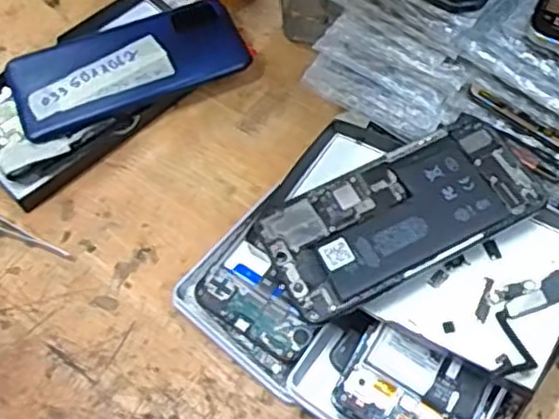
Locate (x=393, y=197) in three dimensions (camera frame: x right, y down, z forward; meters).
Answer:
(0.067, -0.008, 0.412)

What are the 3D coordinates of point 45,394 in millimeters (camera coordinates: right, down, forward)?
(-129, 102, 426)

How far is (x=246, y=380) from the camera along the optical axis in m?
0.426

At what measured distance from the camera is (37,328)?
0.446 m

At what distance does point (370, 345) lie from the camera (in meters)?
0.392

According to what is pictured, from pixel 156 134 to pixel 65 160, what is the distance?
6.3 cm

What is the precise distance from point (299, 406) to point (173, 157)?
0.189 meters

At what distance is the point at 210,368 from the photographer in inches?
16.95

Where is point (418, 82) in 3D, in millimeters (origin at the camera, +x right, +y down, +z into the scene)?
(89, -81, 441)

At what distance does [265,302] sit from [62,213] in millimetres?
158

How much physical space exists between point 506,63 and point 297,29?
0.667ft

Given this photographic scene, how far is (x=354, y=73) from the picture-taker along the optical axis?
0.450 m

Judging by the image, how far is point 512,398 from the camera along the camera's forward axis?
15.78 inches

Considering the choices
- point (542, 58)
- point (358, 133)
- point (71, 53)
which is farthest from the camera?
point (71, 53)

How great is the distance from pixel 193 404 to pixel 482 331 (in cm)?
16.6

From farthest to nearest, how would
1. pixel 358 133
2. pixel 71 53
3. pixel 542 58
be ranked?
pixel 71 53 > pixel 358 133 > pixel 542 58

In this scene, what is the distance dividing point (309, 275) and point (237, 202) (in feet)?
0.345

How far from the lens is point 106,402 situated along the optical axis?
42.3 cm

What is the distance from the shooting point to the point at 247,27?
0.552 meters

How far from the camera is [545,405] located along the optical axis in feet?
1.340

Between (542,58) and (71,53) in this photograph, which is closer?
(542,58)
